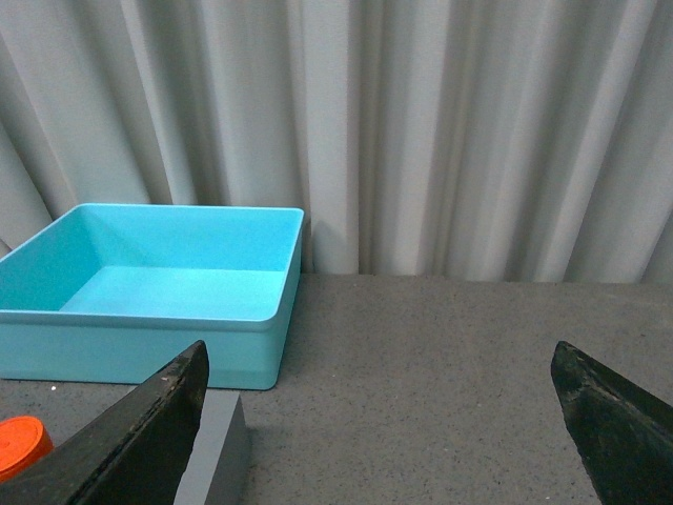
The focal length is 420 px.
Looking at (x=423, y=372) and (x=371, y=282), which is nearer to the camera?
(x=423, y=372)

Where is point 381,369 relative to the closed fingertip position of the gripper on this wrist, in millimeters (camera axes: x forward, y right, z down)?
(352, 40, 98)

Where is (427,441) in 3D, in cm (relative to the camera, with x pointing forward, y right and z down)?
(37.8, 8.2, 16.7)

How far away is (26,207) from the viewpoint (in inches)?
22.66

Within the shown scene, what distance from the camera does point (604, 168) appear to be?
54.4 centimetres

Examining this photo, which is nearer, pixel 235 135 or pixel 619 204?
pixel 235 135

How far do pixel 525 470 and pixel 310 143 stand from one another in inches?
16.54

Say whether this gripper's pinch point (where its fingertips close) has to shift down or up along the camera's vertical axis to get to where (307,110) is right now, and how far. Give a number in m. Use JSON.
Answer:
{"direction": "up", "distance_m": 0.203}

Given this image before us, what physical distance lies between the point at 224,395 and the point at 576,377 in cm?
28.6

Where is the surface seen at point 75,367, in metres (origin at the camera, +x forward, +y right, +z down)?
(0.418, -0.264, 0.111)

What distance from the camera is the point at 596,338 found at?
500 mm

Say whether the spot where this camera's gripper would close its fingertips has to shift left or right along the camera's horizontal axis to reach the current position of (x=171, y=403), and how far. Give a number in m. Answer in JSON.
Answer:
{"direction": "left", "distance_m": 0.040}

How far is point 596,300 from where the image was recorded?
1.853 ft

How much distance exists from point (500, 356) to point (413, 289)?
0.151 metres

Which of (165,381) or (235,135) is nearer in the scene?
(165,381)

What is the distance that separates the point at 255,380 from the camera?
0.416 meters

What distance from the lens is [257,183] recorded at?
1.873 feet

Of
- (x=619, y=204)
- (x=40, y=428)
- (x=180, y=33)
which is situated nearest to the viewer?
(x=40, y=428)

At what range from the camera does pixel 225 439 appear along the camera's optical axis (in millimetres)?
293

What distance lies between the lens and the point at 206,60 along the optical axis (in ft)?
1.661

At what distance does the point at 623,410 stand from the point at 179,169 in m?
0.566

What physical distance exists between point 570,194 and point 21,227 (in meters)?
0.752

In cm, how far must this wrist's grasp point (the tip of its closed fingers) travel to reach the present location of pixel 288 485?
29.7

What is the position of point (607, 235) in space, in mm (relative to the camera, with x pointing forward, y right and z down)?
(597, 388, -33)

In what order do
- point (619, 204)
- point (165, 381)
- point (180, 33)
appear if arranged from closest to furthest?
point (165, 381)
point (180, 33)
point (619, 204)

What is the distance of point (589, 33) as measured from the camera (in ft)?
1.537

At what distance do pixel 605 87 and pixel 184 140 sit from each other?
1.691ft
